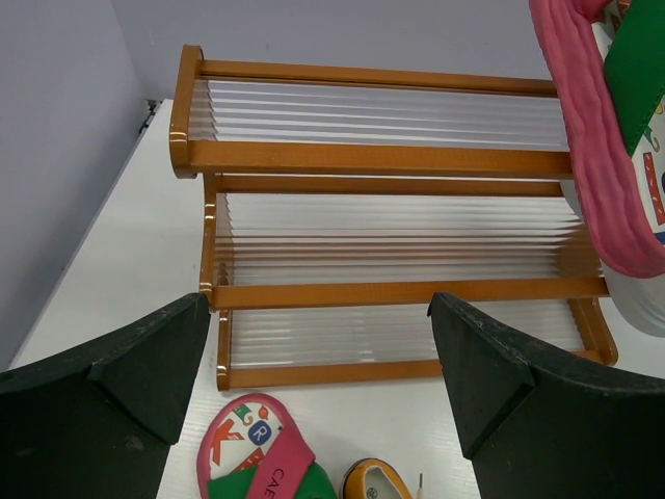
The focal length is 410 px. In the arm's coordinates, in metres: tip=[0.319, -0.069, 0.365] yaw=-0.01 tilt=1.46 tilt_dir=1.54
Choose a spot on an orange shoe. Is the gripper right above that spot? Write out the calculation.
Orange shoe: pixel (370, 478)
Where the gripper would land: (288, 433)
Offset right in the image ~ 0.079 m
Offset up in the image ~ -0.038 m
Image right, in the arm's axes = (cos(yaw), sin(yaw)) = (cos(-0.01), sin(-0.01)) = (1.000, -0.010)
Image up, in the arm's axes = (-sin(yaw), cos(yaw)) = (0.010, 1.000)
Move = offset right * image right + offset up * image up = 0.079 * (1.000, -0.010) + (-0.038) * (0.010, 1.000) = (0.079, -0.039) m
Goal = tip + move = (0.319, -0.069) + (0.079, -0.039) = (0.398, -0.108) m
Length of the move = sqrt(0.079**2 + (-0.039)**2) = 0.088 m
Lined up (within 0.02 m)? 0.088 >= 0.02, so no
